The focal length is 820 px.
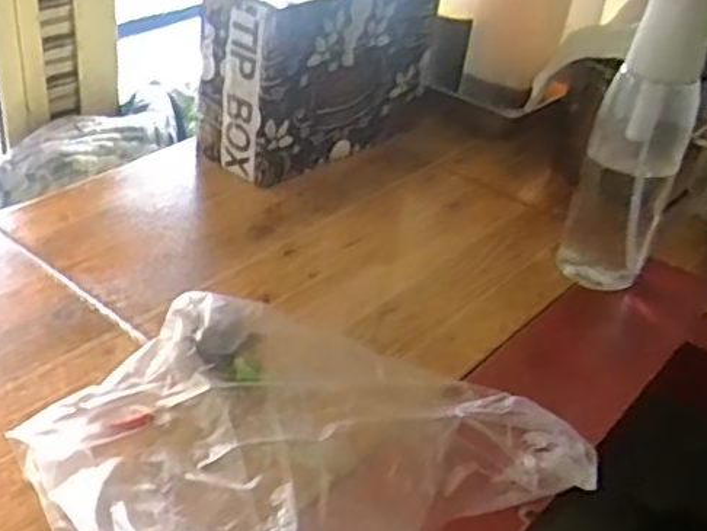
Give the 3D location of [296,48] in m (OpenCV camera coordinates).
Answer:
(-0.053, -0.196, 0.748)

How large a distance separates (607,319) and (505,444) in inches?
9.64

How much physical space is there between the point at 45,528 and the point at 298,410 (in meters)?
0.170

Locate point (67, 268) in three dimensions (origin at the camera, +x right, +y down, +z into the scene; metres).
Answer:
(-0.233, 0.002, 0.650)

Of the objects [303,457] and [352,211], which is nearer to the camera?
[303,457]

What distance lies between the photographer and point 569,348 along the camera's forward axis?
756 millimetres

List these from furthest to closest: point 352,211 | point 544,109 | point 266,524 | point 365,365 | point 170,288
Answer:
point 544,109 → point 352,211 → point 170,288 → point 365,365 → point 266,524

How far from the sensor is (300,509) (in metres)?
0.465

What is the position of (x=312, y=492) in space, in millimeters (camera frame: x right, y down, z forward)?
(-25, 133, 480)

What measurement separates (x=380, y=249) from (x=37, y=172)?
881mm

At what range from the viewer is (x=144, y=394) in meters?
0.521

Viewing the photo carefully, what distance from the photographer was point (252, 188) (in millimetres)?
793

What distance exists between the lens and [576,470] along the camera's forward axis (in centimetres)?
49.2

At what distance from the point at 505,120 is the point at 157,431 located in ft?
1.907

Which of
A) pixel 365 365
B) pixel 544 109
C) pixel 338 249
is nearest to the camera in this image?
pixel 365 365

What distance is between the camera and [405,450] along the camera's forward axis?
1.642 feet

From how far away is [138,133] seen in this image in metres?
1.522

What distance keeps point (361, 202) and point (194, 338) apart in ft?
1.063

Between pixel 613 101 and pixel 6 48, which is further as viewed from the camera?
pixel 6 48

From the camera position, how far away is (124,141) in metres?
1.501

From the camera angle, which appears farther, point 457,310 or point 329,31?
point 329,31

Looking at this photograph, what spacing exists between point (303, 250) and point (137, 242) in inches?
5.66

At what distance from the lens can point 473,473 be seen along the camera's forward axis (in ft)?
1.657
